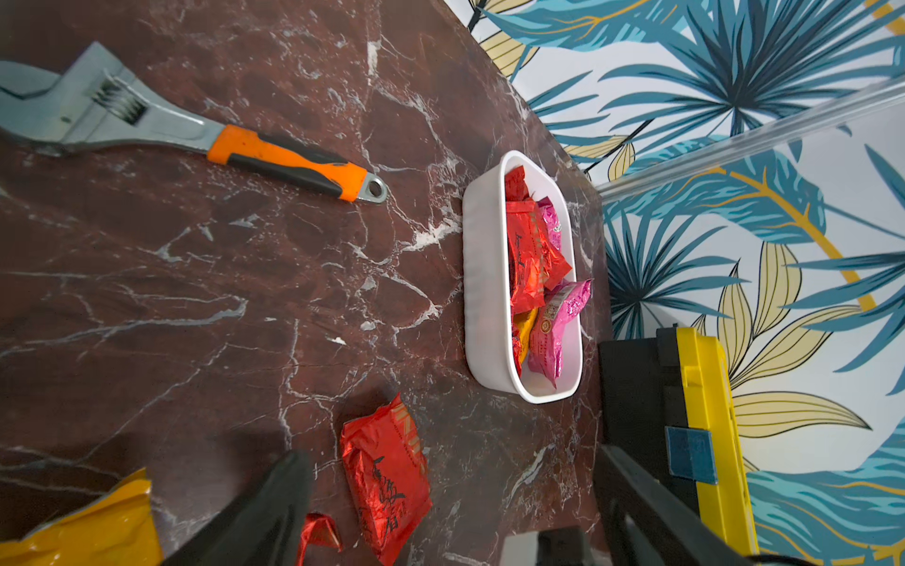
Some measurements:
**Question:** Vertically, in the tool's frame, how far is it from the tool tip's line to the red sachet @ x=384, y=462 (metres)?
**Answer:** 0.119 m down

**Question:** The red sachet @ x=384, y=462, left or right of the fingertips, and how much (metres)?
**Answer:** 0.047 m left

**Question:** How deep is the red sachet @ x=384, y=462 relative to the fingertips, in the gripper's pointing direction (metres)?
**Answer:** 0.083 m

